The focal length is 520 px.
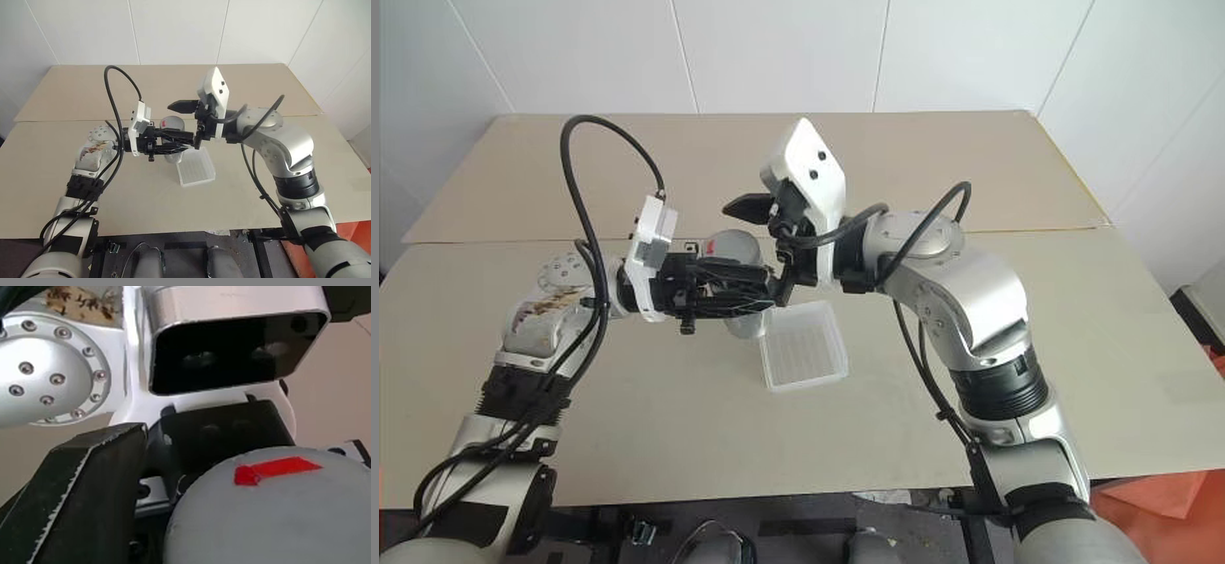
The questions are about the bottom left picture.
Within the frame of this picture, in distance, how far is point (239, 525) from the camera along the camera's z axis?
9.3 cm

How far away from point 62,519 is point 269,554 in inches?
1.43

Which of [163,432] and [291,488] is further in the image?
[163,432]

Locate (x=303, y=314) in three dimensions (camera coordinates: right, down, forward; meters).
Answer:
(0.026, -0.025, 0.112)

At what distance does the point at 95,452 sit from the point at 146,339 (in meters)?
0.046

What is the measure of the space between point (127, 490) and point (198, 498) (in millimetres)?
17

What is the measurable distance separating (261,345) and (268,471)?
0.035m

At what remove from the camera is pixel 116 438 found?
0.086 metres

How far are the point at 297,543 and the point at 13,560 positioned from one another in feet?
0.151

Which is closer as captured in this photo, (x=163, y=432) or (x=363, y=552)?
(x=363, y=552)

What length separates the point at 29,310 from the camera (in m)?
0.209

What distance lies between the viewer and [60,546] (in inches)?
2.67

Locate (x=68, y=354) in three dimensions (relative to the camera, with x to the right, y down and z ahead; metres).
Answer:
(-0.046, -0.028, 0.216)

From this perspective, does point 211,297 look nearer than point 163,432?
Yes

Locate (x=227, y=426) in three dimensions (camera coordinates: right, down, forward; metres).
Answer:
(0.013, 0.001, 0.152)

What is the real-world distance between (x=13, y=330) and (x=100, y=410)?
52mm

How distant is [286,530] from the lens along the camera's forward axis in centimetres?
9.1

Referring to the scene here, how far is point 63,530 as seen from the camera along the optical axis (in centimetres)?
6.8

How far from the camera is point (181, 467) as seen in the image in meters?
0.139

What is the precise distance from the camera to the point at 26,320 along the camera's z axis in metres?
0.210

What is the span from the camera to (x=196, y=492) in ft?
0.342
